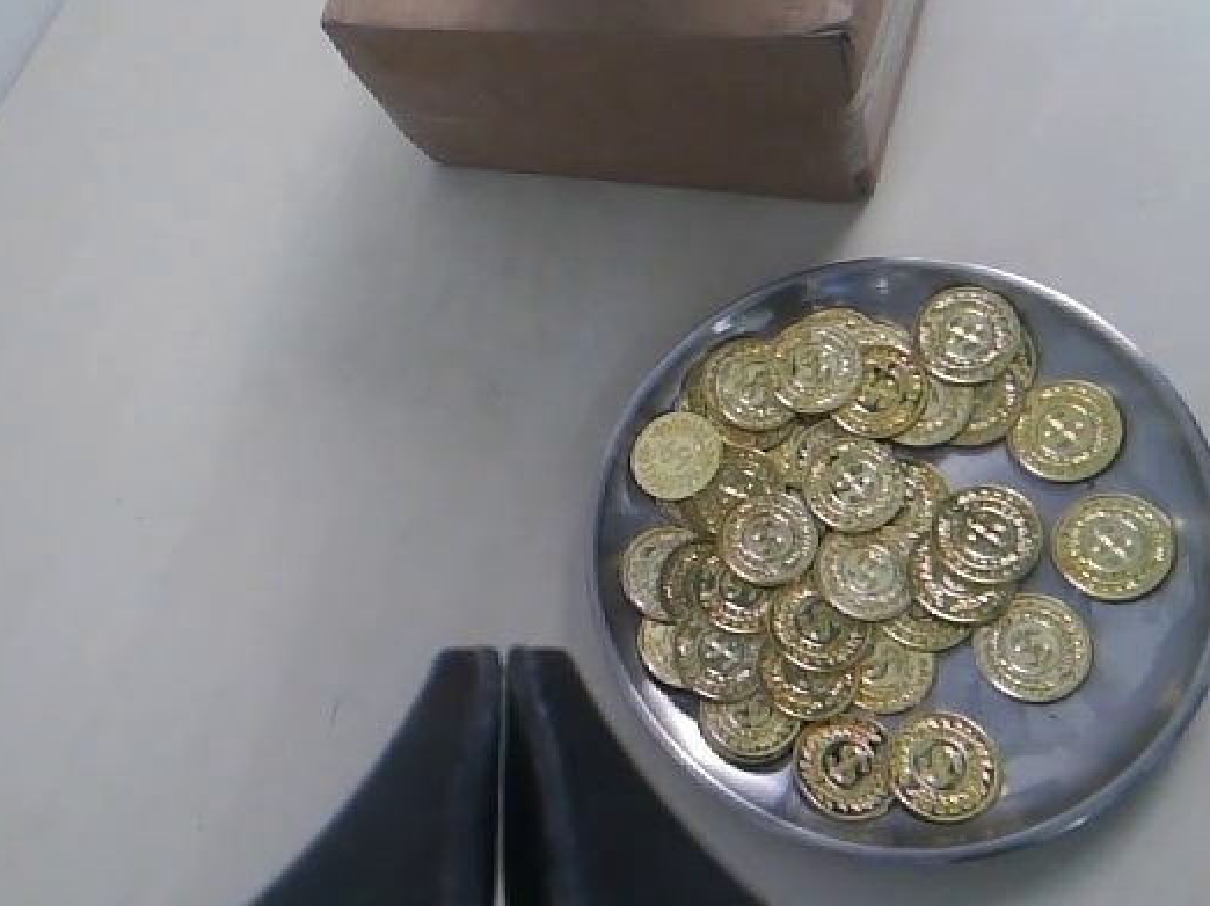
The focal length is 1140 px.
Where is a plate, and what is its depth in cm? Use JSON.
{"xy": [1079, 751], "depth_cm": 35.0}
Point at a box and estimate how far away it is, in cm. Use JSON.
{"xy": [724, 56], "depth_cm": 36.0}
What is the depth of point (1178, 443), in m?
0.359
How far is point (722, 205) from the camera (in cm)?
45.2
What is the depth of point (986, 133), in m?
0.419
